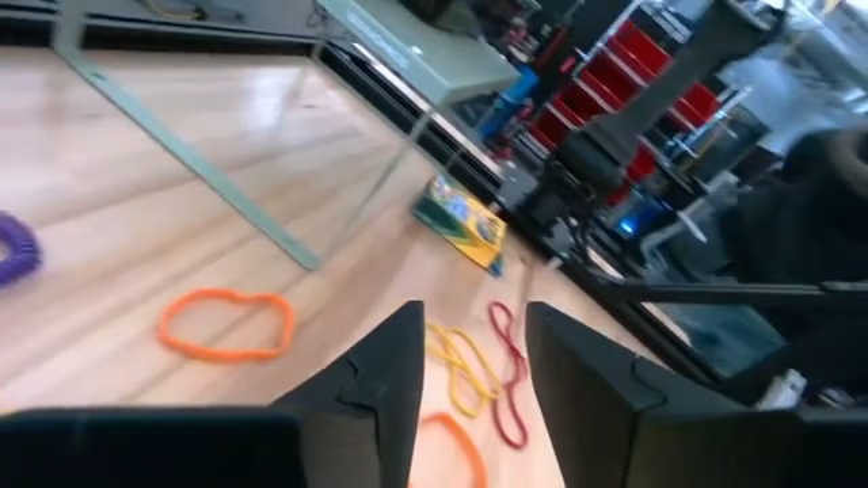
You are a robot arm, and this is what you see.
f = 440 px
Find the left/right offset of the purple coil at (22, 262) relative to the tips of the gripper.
Looks like 18.6 centimeters left.
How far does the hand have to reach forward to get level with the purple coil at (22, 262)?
The purple coil at (22, 262) is 7.4 centimeters ahead.
